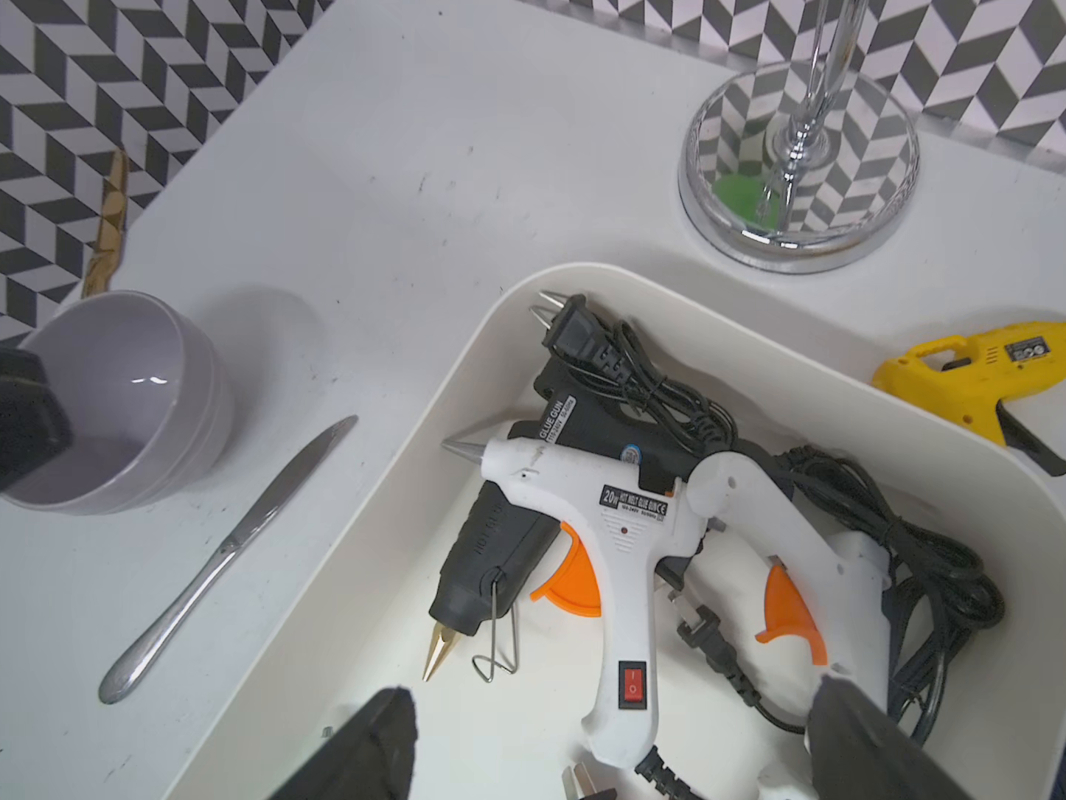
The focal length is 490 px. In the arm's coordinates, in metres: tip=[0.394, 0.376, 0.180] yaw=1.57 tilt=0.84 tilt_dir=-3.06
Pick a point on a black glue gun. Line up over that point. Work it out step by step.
Black glue gun: pixel (495, 562)
Spot straight below the gripper: (602, 659)
Offset right in the image ≈ -0.049 m
Offset up in the image ≈ 0.036 m
Image right, in the arm's axes = (cos(yaw), sin(yaw)) = (cos(1.57), sin(1.57)) = (0.001, 1.000)
Image up, in the arm's axes = (-sin(yaw), cos(yaw)) = (-1.000, 0.001)
Move = offset right * image right + offset up * image up = -0.049 * (0.001, 1.000) + 0.036 * (-1.000, 0.001) = (-0.036, -0.049) m
Goal = tip + move = (0.394, 0.376) + (-0.036, -0.049) = (0.358, 0.327) m
Distance to move = sqrt((-0.036)^2 + (-0.049)^2) = 0.061 m
Lined up already (within 0.02 m)? 0.061 >= 0.02, so no
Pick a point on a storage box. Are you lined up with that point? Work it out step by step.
Storage box: pixel (373, 562)
Spot straight below the gripper: (602, 659)
Offset right in the image ≈ -0.108 m
Offset up in the image ≈ 0.036 m
Image right, in the arm's axes = (cos(yaw), sin(yaw)) = (cos(1.57), sin(1.57)) = (0.001, 1.000)
Image up, in the arm's axes = (-sin(yaw), cos(yaw)) = (-1.000, 0.001)
Move = offset right * image right + offset up * image up = -0.108 * (0.001, 1.000) + 0.036 * (-1.000, 0.001) = (-0.036, -0.108) m
Goal = tip + move = (0.394, 0.376) + (-0.036, -0.108) = (0.358, 0.268) m
Distance to move = sqrt((-0.036)^2 + (-0.108)^2) = 0.114 m
Lined up (within 0.02 m)? 0.114 >= 0.02, so no
